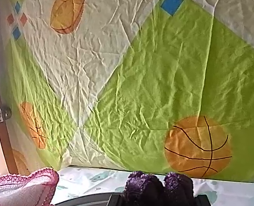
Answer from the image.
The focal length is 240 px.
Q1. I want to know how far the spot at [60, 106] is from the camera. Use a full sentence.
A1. In camera coordinates, the spot at [60, 106] has a depth of 64.9cm.

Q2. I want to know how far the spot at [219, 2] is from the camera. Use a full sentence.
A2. In camera coordinates, the spot at [219, 2] has a depth of 36.9cm.

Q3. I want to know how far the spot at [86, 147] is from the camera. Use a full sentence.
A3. In camera coordinates, the spot at [86, 147] has a depth of 63.0cm.

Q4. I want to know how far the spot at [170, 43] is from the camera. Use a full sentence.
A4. In camera coordinates, the spot at [170, 43] has a depth of 43.5cm.

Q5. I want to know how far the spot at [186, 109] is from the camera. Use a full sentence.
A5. In camera coordinates, the spot at [186, 109] has a depth of 44.1cm.

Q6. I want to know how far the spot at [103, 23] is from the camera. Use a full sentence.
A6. In camera coordinates, the spot at [103, 23] has a depth of 51.7cm.

